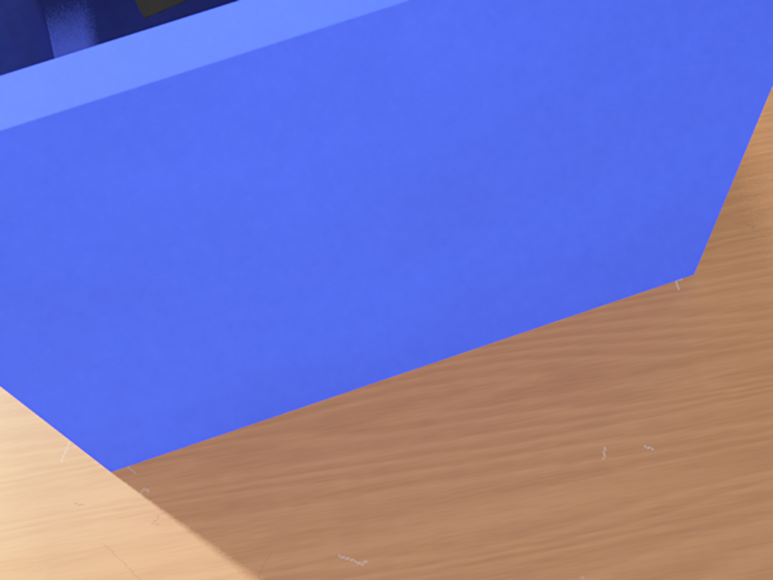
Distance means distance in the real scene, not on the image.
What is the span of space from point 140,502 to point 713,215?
0.20 metres

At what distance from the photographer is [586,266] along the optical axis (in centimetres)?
29.8

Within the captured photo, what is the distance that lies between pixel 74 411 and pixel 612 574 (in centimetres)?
16.0

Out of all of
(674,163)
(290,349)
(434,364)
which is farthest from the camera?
(434,364)

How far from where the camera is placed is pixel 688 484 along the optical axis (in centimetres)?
30.3

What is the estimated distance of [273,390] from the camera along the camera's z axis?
0.30 metres

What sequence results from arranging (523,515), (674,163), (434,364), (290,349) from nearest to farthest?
(674,163), (290,349), (523,515), (434,364)

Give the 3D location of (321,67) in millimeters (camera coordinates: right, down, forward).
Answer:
(-12, -40, 182)

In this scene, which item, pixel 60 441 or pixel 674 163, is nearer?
pixel 674 163

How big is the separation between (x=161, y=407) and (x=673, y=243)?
15.9cm

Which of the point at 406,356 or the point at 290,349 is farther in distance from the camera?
the point at 406,356

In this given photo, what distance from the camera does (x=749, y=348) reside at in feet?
1.05

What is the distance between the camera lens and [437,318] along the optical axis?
0.30 meters

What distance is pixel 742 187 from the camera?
344mm

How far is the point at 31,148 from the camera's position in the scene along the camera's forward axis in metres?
0.18

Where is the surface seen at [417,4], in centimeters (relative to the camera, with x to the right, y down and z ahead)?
(0.5, -5.0, 17.6)

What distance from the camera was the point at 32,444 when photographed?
0.33 metres

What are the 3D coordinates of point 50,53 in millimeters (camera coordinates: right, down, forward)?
(-130, -91, 389)

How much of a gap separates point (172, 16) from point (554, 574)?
254mm

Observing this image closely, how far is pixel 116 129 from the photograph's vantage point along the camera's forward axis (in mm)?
180

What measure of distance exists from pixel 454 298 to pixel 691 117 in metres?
0.08

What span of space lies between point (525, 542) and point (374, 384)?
69 mm
